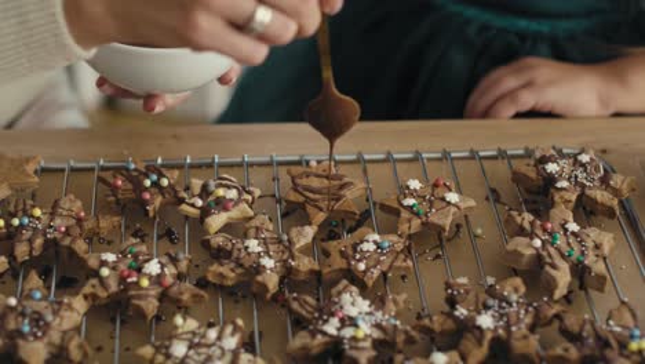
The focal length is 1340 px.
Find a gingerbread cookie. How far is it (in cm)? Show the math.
Location: (141, 279)
Endpoints: (90, 279), (206, 294)
Size in pixels = sqrt((206 - 90)**2 + (294 - 279)**2) = 117 px
Actual size ~ 8.0 cm
Distance from the camera = focal length * actual size / size in pixels = 1340 * 8.0 / 117 = 91.6 cm
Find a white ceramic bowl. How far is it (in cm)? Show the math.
Location: (157, 68)
Endpoints: (87, 62), (228, 69)
Size in pixels = sqrt((228 - 87)**2 + (69 - 62)**2) = 141 px
Actual size ~ 10.0 cm
Distance from the camera = focal length * actual size / size in pixels = 1340 * 10.0 / 141 = 95.0 cm
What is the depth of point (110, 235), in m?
0.981
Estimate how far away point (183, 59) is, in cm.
94.2
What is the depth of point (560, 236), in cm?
96.8
